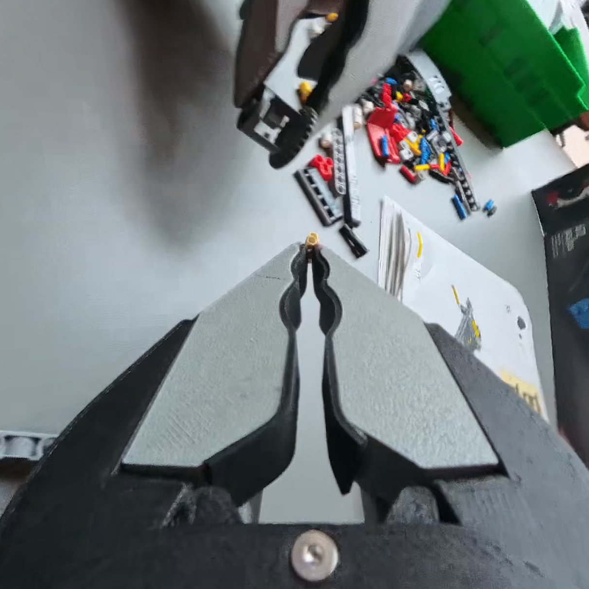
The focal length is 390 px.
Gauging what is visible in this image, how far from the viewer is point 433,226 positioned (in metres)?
0.329

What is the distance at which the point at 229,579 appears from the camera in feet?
0.160

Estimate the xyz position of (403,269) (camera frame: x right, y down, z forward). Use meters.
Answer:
(0.077, -0.018, 0.267)

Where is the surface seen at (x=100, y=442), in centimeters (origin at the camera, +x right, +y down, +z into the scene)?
(-3.3, 2.5, 7.0)

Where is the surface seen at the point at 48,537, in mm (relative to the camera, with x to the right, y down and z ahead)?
(-34, 34, 57)

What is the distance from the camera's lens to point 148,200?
18.4cm

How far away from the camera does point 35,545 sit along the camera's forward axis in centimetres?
5.7

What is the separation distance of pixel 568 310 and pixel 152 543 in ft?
1.515

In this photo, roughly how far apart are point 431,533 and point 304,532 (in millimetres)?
17

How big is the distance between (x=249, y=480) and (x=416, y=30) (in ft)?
0.652

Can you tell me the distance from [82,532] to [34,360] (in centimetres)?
10.2

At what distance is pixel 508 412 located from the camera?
7.3 centimetres

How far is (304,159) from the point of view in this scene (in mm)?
259

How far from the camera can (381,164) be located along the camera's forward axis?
310 mm

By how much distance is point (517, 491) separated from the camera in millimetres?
60

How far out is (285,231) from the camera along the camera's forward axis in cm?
22.8
